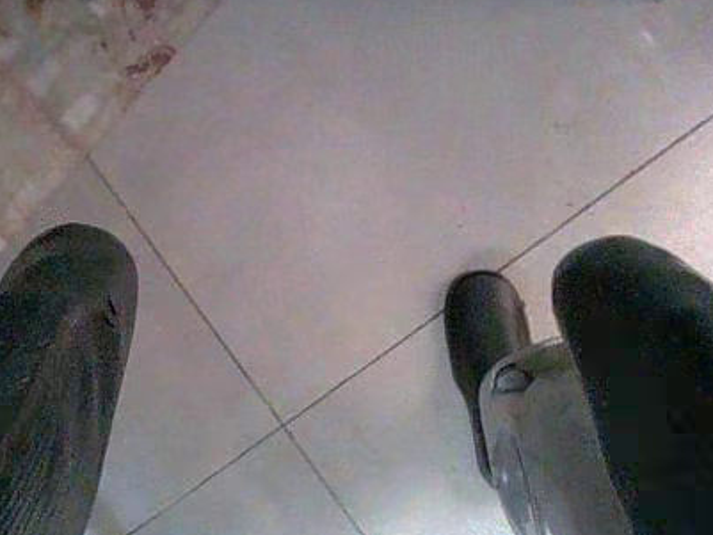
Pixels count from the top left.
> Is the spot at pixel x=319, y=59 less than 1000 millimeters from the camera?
yes
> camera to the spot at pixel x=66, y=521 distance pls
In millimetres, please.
73 millimeters
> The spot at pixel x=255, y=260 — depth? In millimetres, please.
656 millimeters
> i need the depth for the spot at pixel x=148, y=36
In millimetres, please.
648 millimeters
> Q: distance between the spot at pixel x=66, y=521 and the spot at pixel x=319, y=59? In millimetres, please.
598 millimeters
